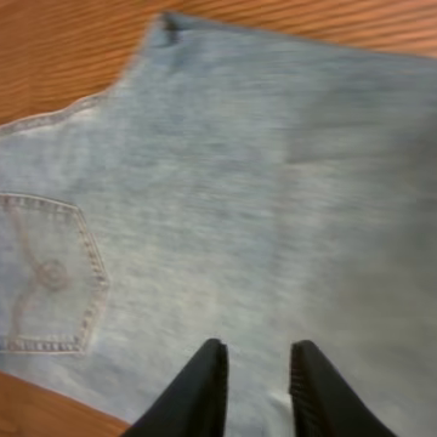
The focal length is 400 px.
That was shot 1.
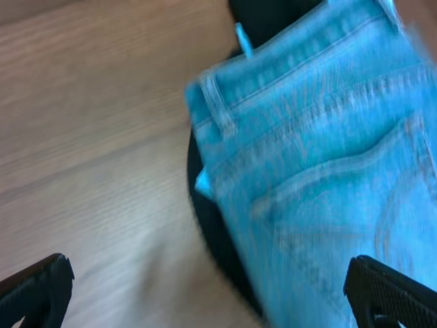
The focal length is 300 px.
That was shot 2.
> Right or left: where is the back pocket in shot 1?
left
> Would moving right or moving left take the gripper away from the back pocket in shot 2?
left
